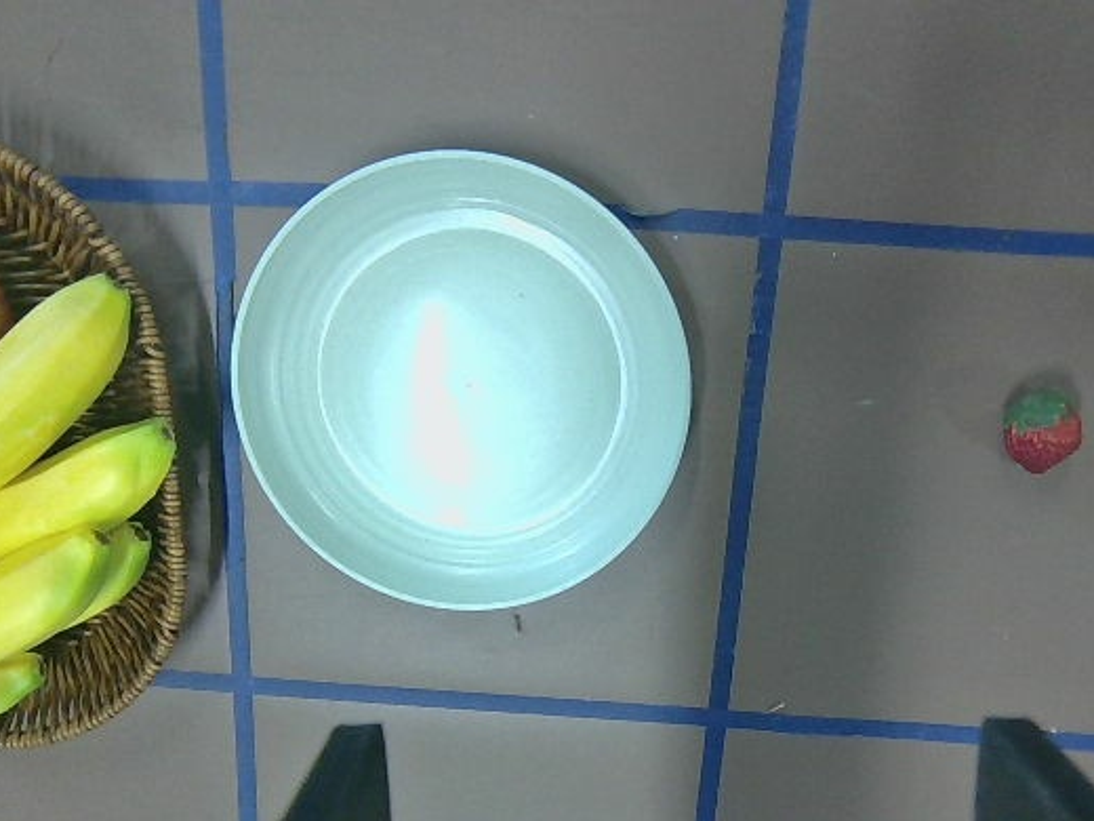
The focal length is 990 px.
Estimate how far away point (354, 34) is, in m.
0.404
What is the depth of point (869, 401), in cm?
44.3
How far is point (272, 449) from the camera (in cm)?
43.6
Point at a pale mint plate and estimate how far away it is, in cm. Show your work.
Pixel: (463, 369)
Endpoints: (232, 381), (689, 381)
Size in the image = 689 - 232 = 457 px
Actual size ~ 19.6 cm
Distance = focal length * actual size / size in the image = 990 * 19.6 / 457 = 42.5 cm
